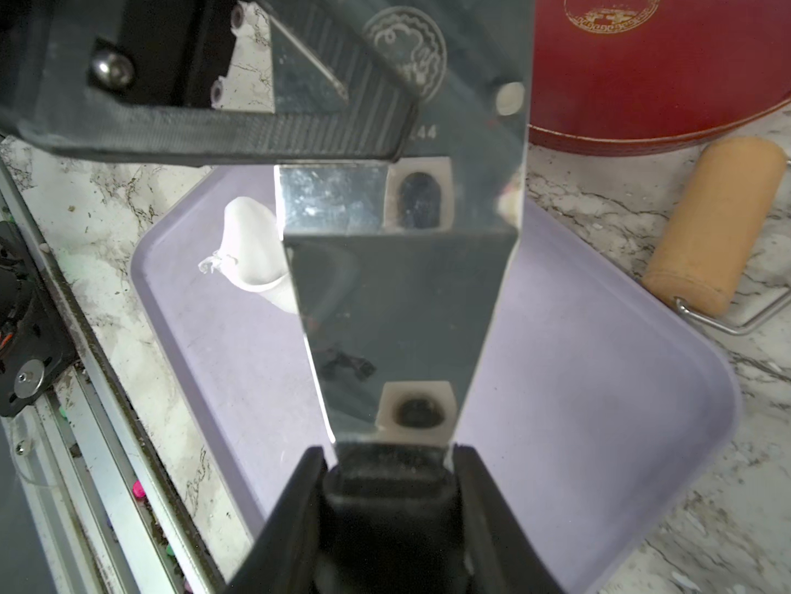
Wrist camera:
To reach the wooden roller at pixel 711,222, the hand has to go right.
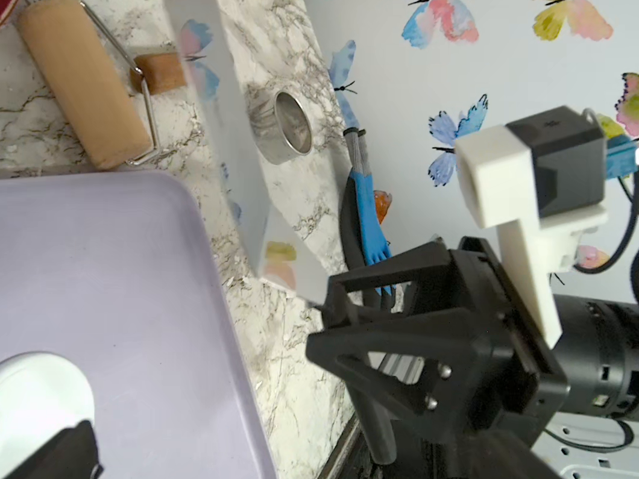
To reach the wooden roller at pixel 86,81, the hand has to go left.
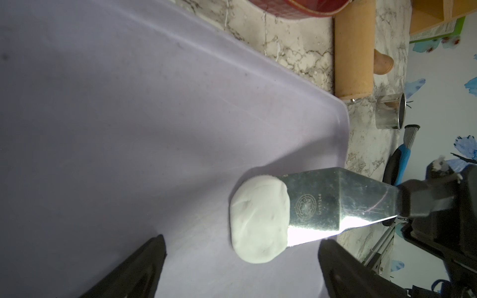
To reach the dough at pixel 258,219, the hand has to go right.
